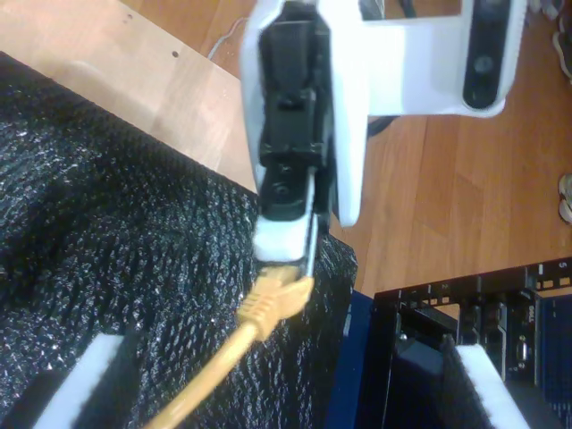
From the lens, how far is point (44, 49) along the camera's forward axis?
55.6 centimetres

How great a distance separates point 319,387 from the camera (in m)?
0.556

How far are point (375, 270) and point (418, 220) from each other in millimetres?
327

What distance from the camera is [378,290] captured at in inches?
73.64

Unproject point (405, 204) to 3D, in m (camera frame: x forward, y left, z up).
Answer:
(2.060, -0.426, 0.032)

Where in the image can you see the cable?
[202,392]

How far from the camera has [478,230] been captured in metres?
2.307

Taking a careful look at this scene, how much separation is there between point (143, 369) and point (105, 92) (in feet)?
0.992

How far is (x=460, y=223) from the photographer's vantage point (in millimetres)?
2241

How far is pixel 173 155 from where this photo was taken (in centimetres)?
50.4

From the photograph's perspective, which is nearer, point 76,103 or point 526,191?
point 76,103

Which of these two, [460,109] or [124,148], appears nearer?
[460,109]

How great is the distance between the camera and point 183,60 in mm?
661

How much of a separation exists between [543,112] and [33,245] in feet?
9.739

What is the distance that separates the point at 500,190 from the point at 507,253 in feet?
0.949

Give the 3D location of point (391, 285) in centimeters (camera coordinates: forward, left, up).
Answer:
(191.1, -34.5, -25.6)

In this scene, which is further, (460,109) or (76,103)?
(76,103)

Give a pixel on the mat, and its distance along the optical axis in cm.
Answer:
(107, 258), 44.7 cm

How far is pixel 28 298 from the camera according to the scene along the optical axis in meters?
0.407

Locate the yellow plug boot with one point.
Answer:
(273, 299)
